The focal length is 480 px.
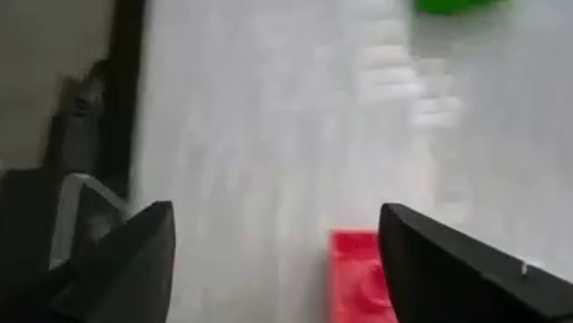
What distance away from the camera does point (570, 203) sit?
0.179 m

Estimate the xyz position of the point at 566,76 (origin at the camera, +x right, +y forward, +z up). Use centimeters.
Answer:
(10.9, 20.1, 3.3)

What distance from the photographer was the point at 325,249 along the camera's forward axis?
0.171 m

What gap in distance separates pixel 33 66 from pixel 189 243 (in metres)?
0.112

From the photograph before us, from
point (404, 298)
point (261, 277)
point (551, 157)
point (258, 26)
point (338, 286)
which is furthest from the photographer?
point (258, 26)

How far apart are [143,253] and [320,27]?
6.23 inches

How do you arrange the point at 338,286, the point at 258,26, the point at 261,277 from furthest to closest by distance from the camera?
1. the point at 258,26
2. the point at 261,277
3. the point at 338,286

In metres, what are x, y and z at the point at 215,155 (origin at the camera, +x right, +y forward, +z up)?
(-0.028, 0.186, 0.002)

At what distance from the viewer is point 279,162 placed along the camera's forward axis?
7.26 inches

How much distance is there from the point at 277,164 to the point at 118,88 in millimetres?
76

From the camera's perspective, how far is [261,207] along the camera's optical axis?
0.580 feet

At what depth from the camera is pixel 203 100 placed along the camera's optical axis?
196 mm

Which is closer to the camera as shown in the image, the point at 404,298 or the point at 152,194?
the point at 404,298

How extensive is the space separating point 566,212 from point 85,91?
18.3 cm

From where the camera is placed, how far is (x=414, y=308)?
9.4cm

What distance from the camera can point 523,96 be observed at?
19.8 cm

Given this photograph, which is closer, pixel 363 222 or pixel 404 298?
pixel 404 298

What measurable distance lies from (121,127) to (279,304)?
92 mm

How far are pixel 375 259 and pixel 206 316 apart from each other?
0.193 feet

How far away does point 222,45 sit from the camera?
20.9cm

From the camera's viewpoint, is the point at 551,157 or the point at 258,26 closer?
the point at 551,157

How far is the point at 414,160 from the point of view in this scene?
0.185 m

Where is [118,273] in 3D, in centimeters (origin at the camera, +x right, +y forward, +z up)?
(-2.5, 6.9, -1.6)
